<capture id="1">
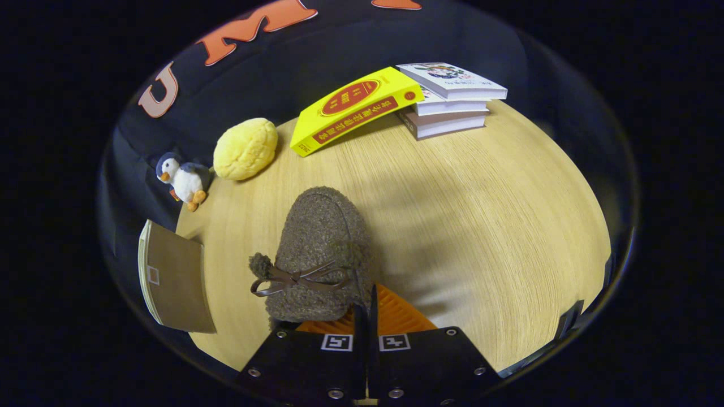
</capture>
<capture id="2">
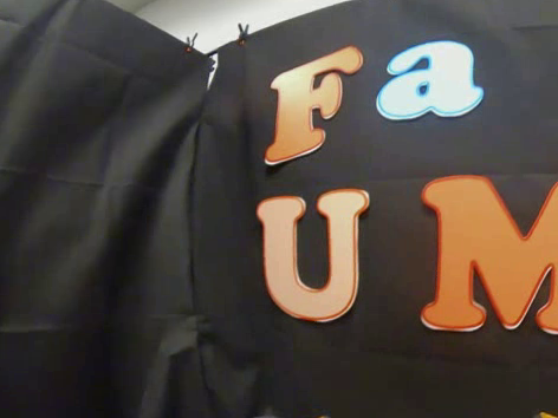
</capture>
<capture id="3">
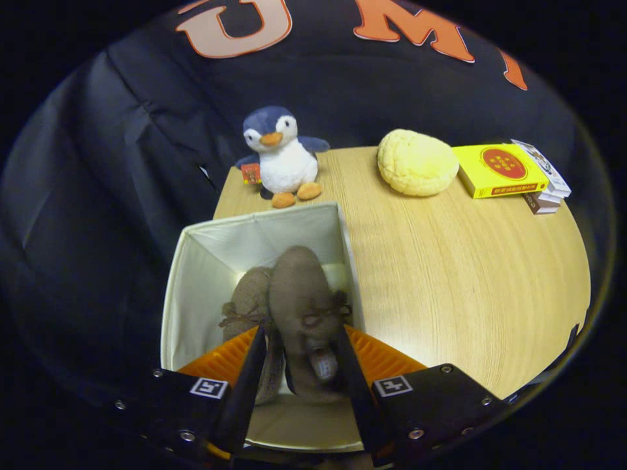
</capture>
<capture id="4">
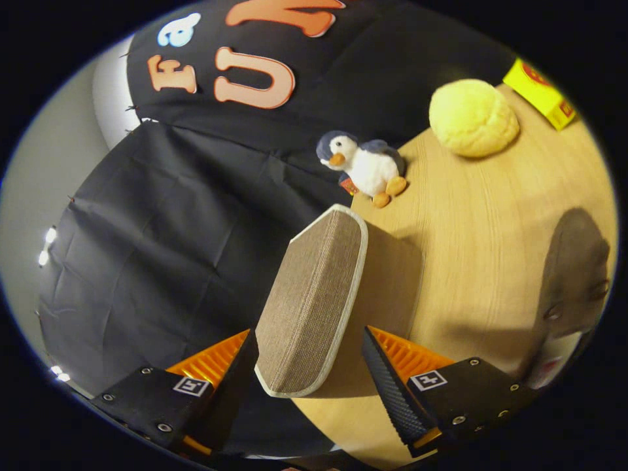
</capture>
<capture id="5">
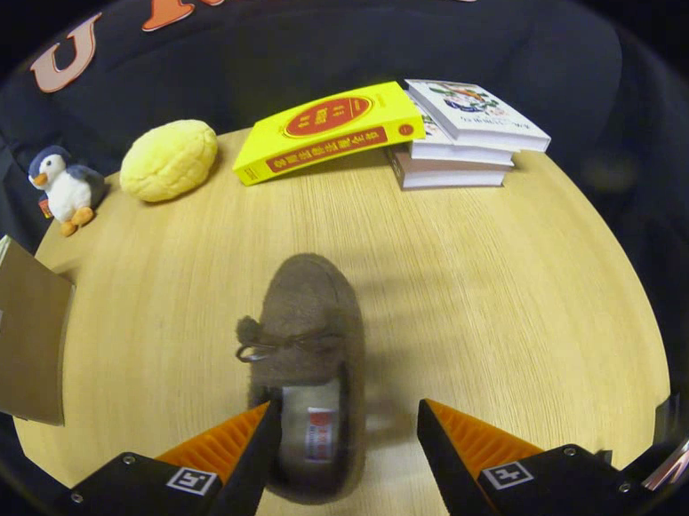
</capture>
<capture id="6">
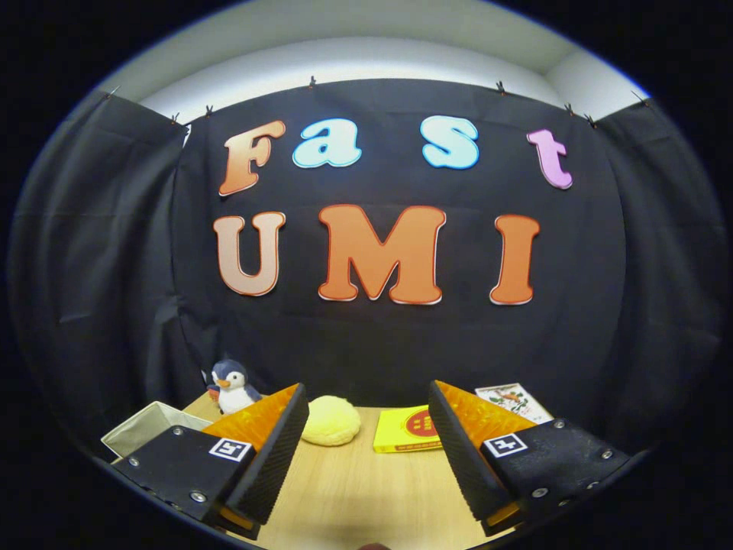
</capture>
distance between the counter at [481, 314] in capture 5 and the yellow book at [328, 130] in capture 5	0.31 m
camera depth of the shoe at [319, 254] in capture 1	0.12 m
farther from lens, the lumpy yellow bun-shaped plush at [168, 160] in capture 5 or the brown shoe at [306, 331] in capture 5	the lumpy yellow bun-shaped plush
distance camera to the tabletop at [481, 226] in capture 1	0.20 m
